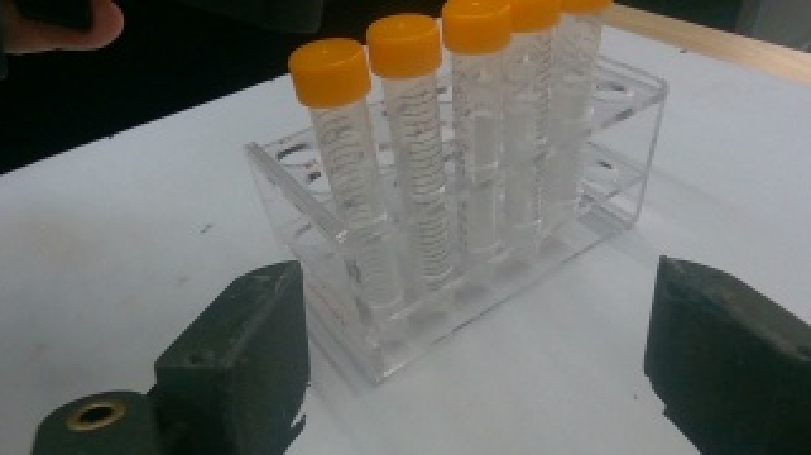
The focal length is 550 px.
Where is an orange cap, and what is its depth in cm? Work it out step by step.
Position in the image: (329, 69)
Endpoints: (294, 80), (365, 66)
Size in pixels = sqrt((365 - 294)^2 + (80 - 66)^2) = 72 px
Real size ≈ 1.9 cm
Distance = focal length * real size / size in pixels = 550 * 1.9 / 72 = 14.5 cm
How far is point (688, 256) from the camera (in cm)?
25.6
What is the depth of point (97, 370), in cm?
23.3
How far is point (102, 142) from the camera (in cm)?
37.4
